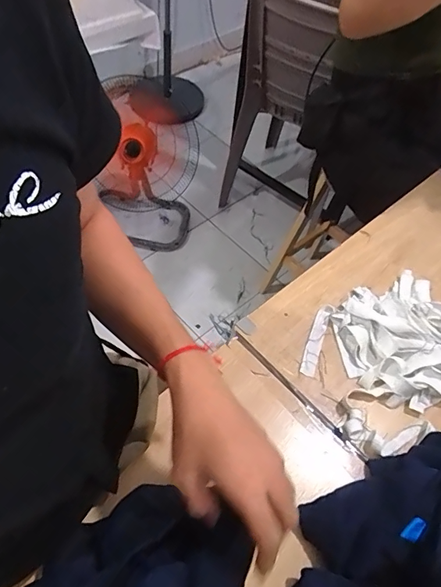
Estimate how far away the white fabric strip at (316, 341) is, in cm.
60.8
